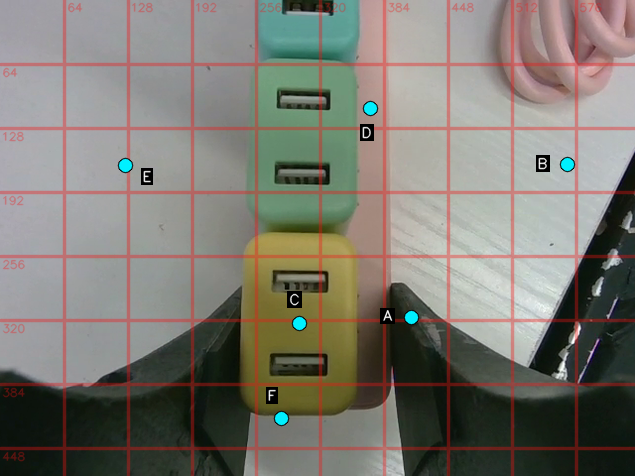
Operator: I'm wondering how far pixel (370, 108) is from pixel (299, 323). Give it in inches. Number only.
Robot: 3.5
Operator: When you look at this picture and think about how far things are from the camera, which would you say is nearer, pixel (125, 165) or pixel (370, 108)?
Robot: pixel (370, 108)
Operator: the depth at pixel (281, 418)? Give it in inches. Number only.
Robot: 6.3
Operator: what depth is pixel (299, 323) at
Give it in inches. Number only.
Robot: 3.7
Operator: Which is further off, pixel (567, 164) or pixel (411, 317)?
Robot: pixel (567, 164)
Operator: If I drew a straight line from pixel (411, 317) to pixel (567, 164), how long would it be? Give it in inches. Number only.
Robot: 4.3
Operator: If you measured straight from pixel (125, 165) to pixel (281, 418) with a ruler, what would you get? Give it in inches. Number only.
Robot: 4.7
